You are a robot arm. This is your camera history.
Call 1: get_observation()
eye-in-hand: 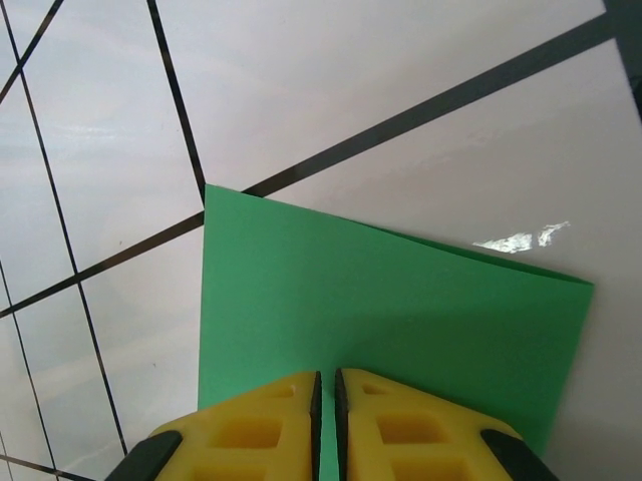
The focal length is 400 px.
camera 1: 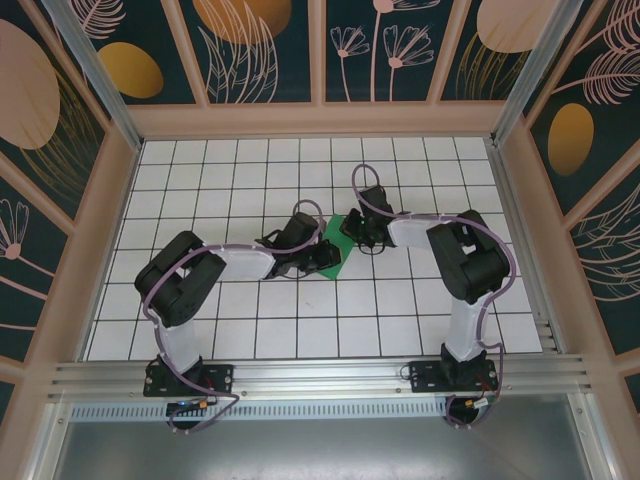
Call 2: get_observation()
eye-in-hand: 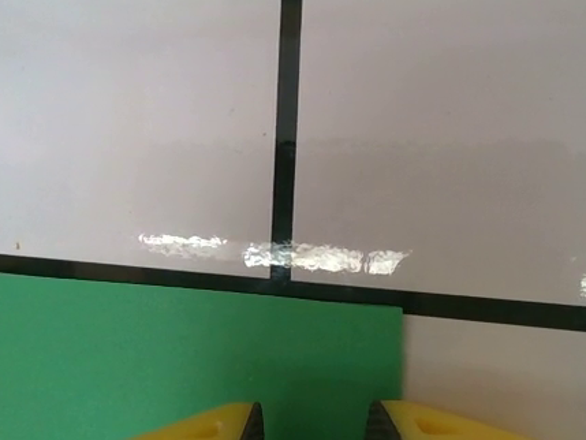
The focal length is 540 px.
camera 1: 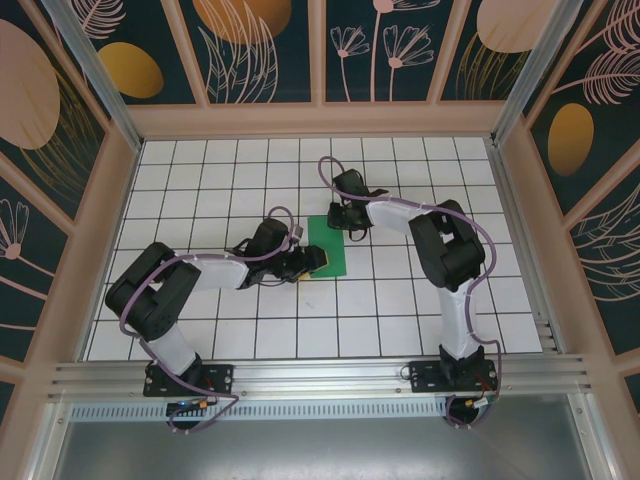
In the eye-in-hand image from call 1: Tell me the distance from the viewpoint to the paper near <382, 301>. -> Its depth is about 0.085 m.
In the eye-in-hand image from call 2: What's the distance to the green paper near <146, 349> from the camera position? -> That's 0.106 m.
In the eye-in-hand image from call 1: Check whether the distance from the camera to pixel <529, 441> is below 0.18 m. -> yes
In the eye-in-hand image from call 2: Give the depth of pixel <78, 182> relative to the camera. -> Estimated at 0.110 m.
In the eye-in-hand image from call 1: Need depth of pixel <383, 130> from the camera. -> Depth: 0.081 m.
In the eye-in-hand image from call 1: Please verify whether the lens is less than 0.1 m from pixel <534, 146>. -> yes
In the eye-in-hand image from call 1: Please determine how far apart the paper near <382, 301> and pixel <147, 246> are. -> It comes to 0.092 m.
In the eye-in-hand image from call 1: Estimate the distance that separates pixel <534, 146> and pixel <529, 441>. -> 0.054 m or so.
